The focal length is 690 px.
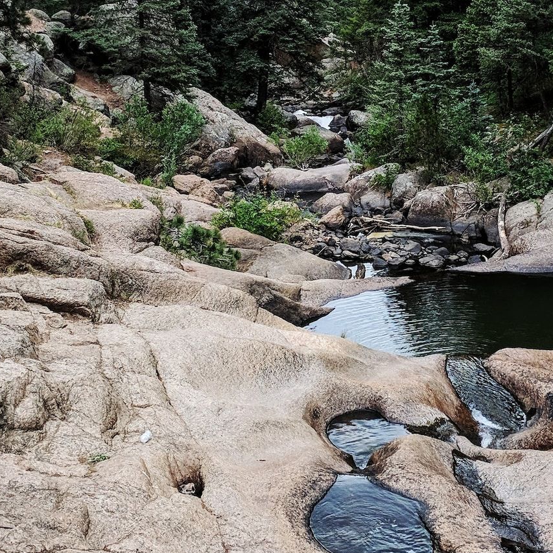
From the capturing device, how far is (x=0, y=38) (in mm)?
21137

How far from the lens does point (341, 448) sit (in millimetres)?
8294

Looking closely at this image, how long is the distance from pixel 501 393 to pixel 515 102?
18590mm

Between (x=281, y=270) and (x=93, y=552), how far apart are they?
12.0 m

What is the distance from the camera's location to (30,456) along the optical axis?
19.7 feet

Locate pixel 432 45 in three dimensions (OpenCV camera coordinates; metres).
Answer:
(6.46, -9.59, 27.20)

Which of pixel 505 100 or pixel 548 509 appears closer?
pixel 548 509

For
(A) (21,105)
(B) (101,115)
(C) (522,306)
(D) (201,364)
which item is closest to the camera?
(D) (201,364)

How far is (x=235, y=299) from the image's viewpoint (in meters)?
11.3

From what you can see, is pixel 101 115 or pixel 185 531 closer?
pixel 185 531

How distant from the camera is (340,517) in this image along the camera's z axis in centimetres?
694

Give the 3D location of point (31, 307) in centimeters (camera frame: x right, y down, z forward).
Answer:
(-270, 29, 832)

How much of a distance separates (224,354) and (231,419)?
122cm

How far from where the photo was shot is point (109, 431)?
678 cm

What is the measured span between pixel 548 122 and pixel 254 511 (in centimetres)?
2119

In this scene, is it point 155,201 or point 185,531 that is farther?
point 155,201

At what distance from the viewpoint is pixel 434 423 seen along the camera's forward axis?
878cm

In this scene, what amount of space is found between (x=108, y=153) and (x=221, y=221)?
233 inches

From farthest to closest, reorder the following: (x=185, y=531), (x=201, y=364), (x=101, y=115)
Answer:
(x=101, y=115) → (x=201, y=364) → (x=185, y=531)

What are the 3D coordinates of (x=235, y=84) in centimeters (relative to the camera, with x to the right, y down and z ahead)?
(-203, -976, 3456)

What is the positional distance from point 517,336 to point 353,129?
2475cm

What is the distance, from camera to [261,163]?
1158 inches

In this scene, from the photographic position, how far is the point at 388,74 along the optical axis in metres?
27.1
